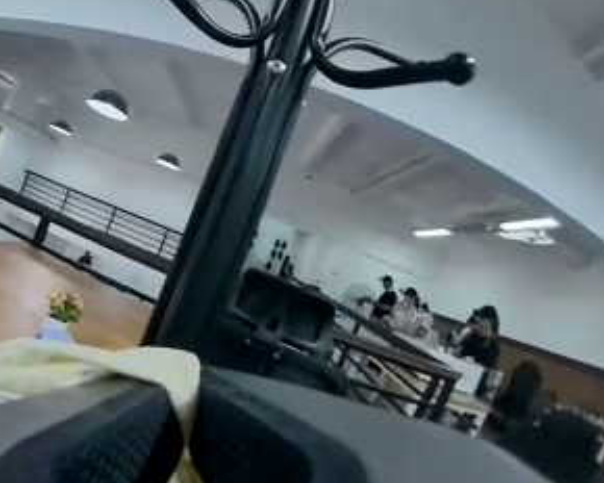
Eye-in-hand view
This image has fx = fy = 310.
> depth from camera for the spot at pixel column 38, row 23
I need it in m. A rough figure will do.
1.27 m.
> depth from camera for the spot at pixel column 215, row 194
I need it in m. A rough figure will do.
0.22 m.
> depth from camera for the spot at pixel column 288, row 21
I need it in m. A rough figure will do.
0.22 m.
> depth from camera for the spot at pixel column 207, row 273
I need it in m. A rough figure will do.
0.22 m.
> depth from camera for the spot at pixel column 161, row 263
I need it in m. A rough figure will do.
1.49 m.
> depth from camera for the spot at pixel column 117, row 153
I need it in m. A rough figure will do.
6.00 m.
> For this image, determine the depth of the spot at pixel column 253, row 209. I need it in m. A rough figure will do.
0.23 m.
